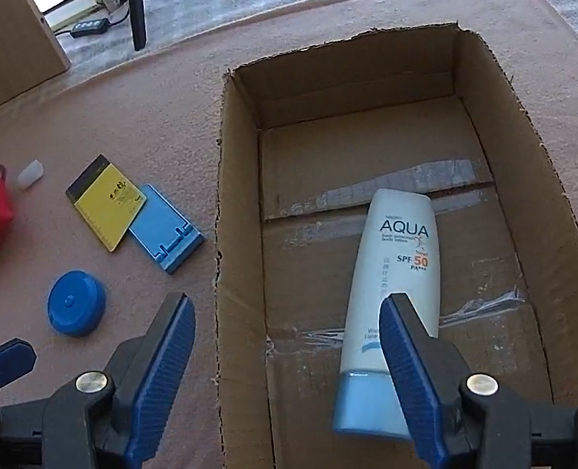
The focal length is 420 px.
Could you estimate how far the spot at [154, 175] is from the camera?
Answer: 325 mm.
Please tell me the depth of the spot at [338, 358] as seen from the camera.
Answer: 227 mm.
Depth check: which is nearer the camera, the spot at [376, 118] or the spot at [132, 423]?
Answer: The spot at [132, 423].
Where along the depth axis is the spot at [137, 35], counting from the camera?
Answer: 410 mm.
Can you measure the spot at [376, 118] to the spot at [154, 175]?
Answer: 179 mm.
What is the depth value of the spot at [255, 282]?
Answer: 243 mm.
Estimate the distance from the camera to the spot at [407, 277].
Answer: 208 mm.
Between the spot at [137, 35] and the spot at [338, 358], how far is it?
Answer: 397 mm.
